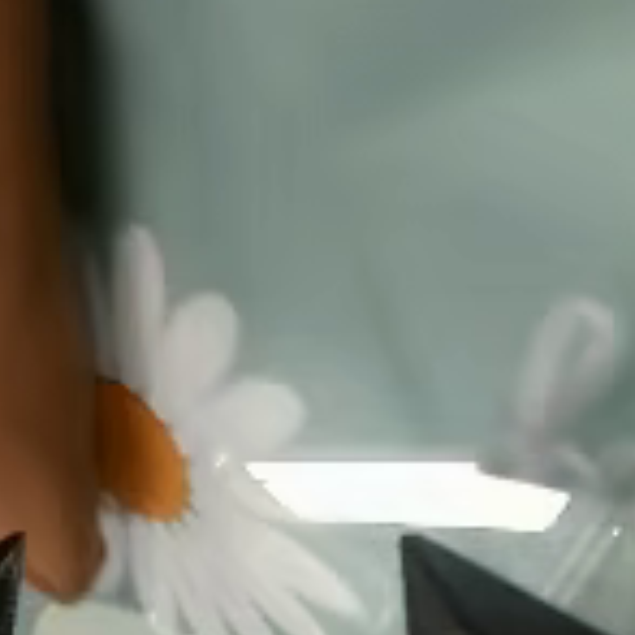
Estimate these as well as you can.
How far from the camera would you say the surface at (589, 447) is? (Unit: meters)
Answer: 0.163 meters.
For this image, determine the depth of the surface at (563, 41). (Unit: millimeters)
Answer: 134 millimeters.
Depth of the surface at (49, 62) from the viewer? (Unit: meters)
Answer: 0.192 meters.
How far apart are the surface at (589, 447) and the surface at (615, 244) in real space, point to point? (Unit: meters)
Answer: 0.037 meters.
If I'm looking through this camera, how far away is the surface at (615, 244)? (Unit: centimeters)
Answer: 14.3 centimeters.
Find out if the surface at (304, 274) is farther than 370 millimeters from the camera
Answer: Nope.
